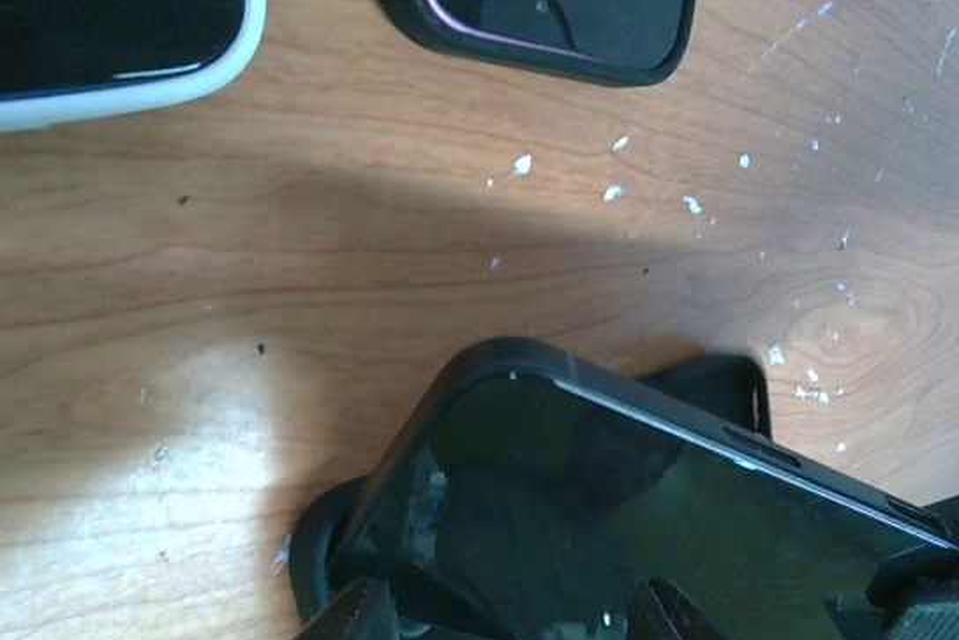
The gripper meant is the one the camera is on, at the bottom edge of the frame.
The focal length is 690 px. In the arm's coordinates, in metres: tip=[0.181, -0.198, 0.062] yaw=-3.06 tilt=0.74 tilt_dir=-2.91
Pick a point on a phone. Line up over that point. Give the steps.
Phone: at (545, 480)
Spot straight below the gripper: (389, 529)
Error right in the image ≈ 0.022 m
Error up in the image ≈ 0.007 m
Image right, in the arm's axes = (cos(yaw), sin(yaw)) = (cos(-3.06), sin(-3.06)) = (-0.997, -0.082)
Image up, in the arm's axes = (-sin(yaw), cos(yaw)) = (0.082, -0.997)
Move = error right × image right + error up × image up = 0.022 × (-0.997, -0.082) + 0.007 × (0.082, -0.997) = (-0.021, -0.009) m
Target = tip + move = (0.181, -0.198) + (-0.021, -0.009) = (0.160, -0.207) m
Length of the move = √((-0.021)² + (-0.009)²) = 0.023 m
Lined up before the move (within 0.02 m)? 0.023 ≥ 0.02, so no
